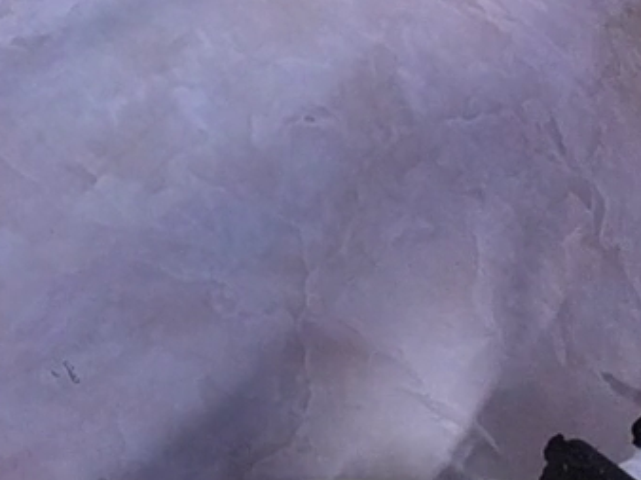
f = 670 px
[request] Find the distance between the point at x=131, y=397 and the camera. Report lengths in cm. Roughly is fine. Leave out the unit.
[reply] 15
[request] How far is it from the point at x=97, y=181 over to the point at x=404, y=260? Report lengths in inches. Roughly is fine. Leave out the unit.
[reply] 4
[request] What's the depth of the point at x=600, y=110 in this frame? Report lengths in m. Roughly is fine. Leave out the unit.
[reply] 0.27
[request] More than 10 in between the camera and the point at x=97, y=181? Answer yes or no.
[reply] no
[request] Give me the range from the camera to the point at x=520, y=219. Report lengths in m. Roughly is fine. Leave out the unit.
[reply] 0.22
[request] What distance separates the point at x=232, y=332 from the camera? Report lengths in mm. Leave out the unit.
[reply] 164
